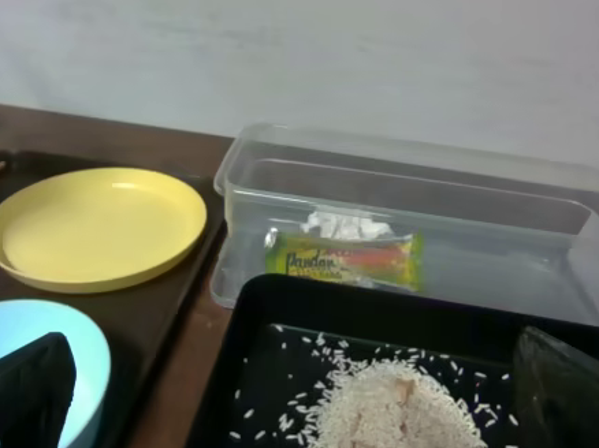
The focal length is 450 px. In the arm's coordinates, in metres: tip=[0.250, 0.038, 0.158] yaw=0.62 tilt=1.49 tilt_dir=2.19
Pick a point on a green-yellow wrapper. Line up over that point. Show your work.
Green-yellow wrapper: at (371, 264)
Where the gripper would land: below the picture
Gap right in the picture ≈ 0.076 m
Gap up in the picture ≈ 0.226 m
Picture right, in the arm's axes = (cos(yaw), sin(yaw)) = (cos(0.62), sin(0.62)) = (0.814, 0.581)
Picture up, in the arm's axes = (-sin(yaw), cos(yaw)) = (-0.581, 0.814)
Move = gap right × picture right + gap up × picture up = 0.076 × (0.814, 0.581) + 0.226 × (-0.581, 0.814) = (-0.069, 0.228) m
New position = tip + move = (0.250, 0.038) + (-0.069, 0.228) = (0.181, 0.266) m
Distance to move = √((-0.069)² + 0.228²) = 0.238 m
Lined up to begin with (within 0.02 m)? 0.238 ≥ 0.02, so no
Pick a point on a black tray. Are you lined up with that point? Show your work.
Black tray: at (389, 321)
Where the gripper would land: below the picture
Gap right in the picture ≈ 0.079 m
Gap up in the picture ≈ 0.165 m
Picture right, in the arm's axes = (cos(yaw), sin(yaw)) = (cos(0.62), sin(0.62)) = (0.814, 0.581)
Picture up, in the arm's axes = (-sin(yaw), cos(yaw)) = (-0.581, 0.814)
Move = gap right × picture right + gap up × picture up = 0.079 × (0.814, 0.581) + 0.165 × (-0.581, 0.814) = (-0.032, 0.180) m
New position = tip + move = (0.250, 0.038) + (-0.032, 0.180) = (0.218, 0.218) m
Distance to move = √((-0.032)² + 0.180²) = 0.183 m
Lined up (within 0.02 m)? 0.183 ≥ 0.02, so no
